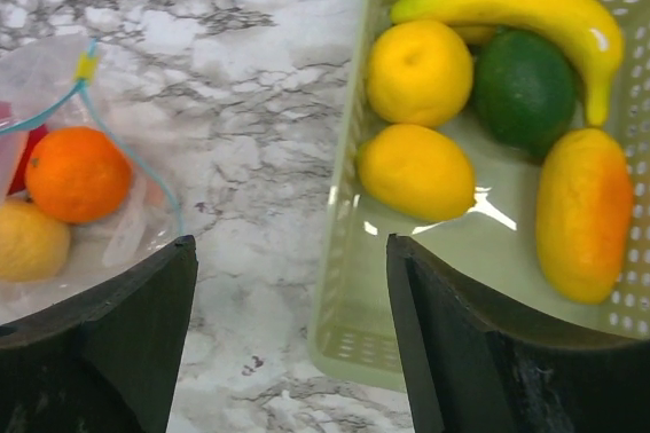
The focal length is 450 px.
From which side of the photo should a sideways-moving cover start so that the big yellow fruit at (420,62) stays visible longer than the lemon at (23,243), right or left?
Answer:
Left
If the photo were a map with north at the top, would the big yellow fruit at (420,62) be north of the lemon?
Answer:
Yes
If you traced a finger across the picture starting from its right side, would it hit the lemon after the big yellow fruit at (420,62)?
Answer:
Yes
